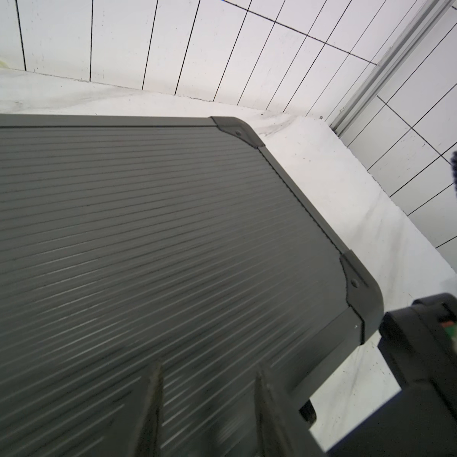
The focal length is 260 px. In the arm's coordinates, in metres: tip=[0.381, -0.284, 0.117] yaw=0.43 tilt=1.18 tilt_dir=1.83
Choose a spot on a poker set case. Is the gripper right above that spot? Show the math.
Poker set case: at (61, 237)
Going straight down, the gripper lands at: (186, 380)
Error right in the picture ≈ -0.063 m
Error up in the picture ≈ 0.051 m
Picture right, in the arm's axes = (cos(yaw), sin(yaw)) = (cos(0.43), sin(0.43)) = (0.909, 0.417)
Picture up, in the arm's axes = (-sin(yaw), cos(yaw)) = (-0.417, 0.909)
Move = error right · picture right + error up · picture up = -0.063 · (0.909, 0.417) + 0.051 · (-0.417, 0.909) = (-0.079, 0.020) m
Goal = tip + move = (0.381, -0.284) + (-0.079, 0.020) = (0.302, -0.264) m
Length of the move = √((-0.079)² + 0.020²) = 0.081 m
Lined up (within 0.02 m)? 0.081 ≥ 0.02, so no
